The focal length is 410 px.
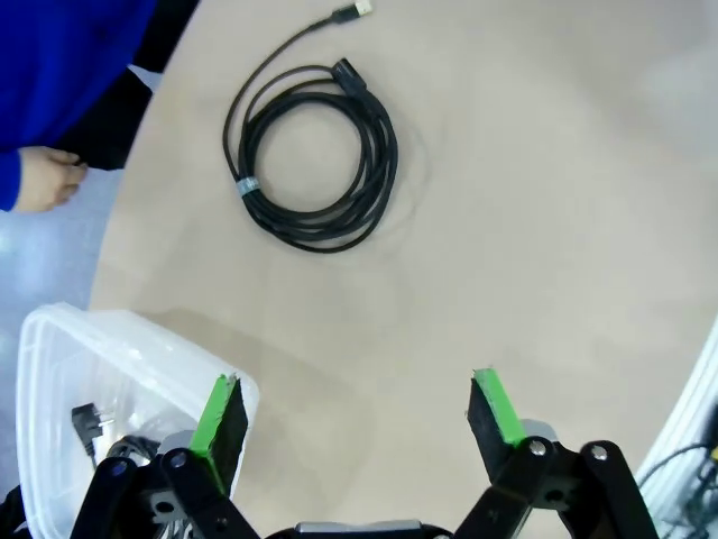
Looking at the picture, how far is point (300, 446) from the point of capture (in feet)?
1.16

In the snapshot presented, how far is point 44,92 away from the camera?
13.27 inches

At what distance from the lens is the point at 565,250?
0.31 m

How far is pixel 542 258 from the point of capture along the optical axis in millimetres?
310

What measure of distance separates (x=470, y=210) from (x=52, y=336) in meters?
0.36

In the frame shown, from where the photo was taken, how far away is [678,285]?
0.29 meters

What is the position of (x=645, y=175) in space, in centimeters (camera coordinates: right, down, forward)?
(25.6, -9.1, 28.9)

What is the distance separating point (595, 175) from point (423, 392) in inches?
9.33

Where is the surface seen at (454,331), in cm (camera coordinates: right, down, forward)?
(8.0, 4.4, 32.5)

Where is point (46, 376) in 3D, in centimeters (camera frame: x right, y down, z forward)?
(-28.0, 8.9, 28.3)

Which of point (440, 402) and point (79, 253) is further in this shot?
point (79, 253)

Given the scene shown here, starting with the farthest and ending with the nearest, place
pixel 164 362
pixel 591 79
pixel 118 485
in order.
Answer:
pixel 591 79 > pixel 164 362 > pixel 118 485

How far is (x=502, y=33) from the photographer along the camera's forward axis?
292 millimetres

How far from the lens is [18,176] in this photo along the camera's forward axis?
14.43 inches

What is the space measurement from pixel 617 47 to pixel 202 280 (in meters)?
0.44

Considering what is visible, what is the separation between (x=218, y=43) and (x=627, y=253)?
418 mm

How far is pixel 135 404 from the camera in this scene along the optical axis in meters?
0.36

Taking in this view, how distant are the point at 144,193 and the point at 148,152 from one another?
4.1cm

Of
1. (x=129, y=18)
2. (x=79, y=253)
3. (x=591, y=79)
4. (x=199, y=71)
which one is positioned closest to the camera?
(x=591, y=79)

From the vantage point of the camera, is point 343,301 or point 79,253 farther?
point 79,253

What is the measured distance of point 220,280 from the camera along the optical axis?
345 millimetres

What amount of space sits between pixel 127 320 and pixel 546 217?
36.7cm

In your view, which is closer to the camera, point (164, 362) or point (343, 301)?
point (164, 362)
